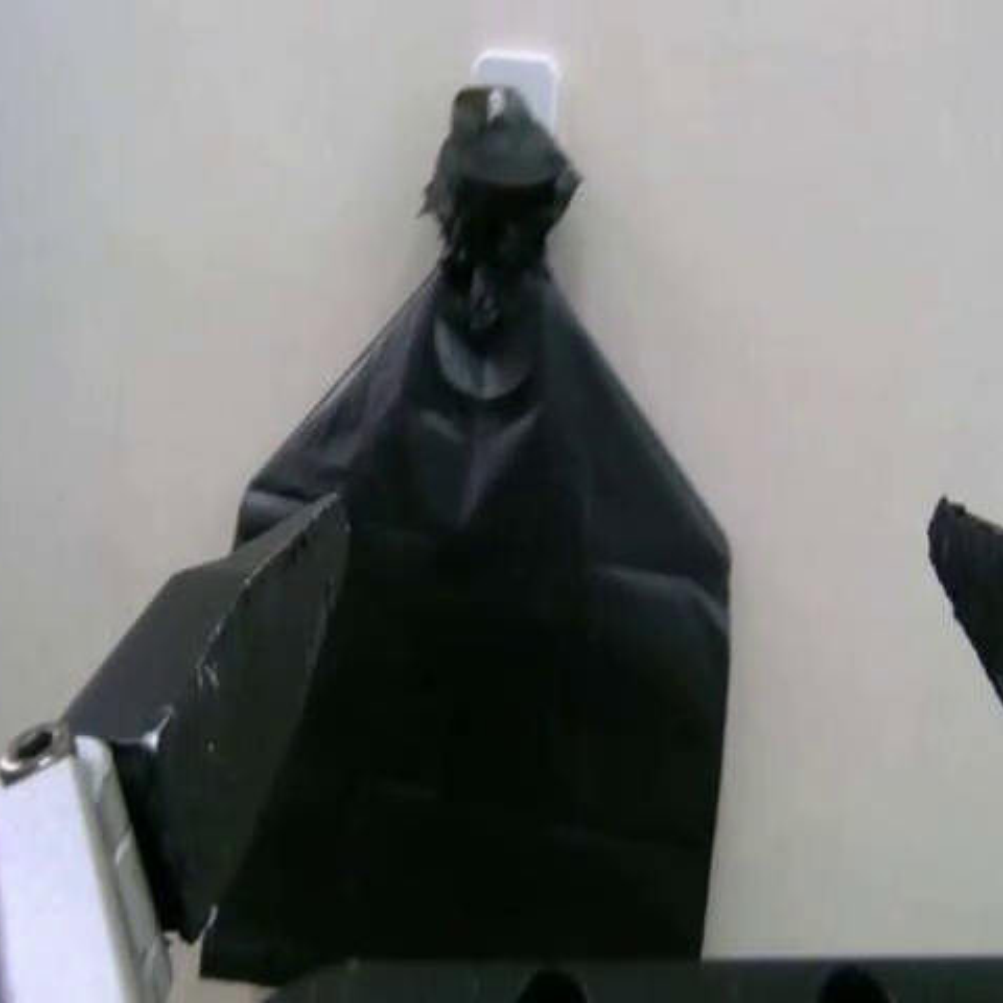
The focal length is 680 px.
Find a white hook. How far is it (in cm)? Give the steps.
Location: (512, 80)
Edges: (484, 52), (558, 98)
Apparent size = √((558 − 484)² + (98 − 52)²) = 87 px
Physical size ≈ 4.8 cm
Depth = focal length × physical size / apparent size = 680 × 4.8 / 87 = 37.5 cm
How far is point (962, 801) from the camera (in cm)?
37.6
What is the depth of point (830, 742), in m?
0.386
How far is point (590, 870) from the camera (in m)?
0.390
